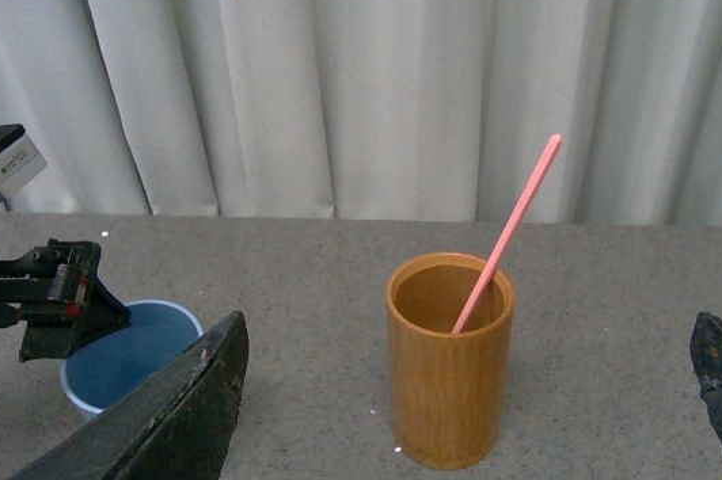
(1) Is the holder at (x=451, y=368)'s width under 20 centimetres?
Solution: Yes.
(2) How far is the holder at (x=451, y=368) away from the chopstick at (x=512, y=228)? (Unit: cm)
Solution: 9.6 centimetres.
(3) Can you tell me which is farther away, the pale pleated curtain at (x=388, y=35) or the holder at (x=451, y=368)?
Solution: The pale pleated curtain.
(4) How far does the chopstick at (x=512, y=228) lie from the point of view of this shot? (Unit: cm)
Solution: 34.8 centimetres.
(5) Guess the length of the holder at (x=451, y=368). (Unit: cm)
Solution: 14.7 centimetres.
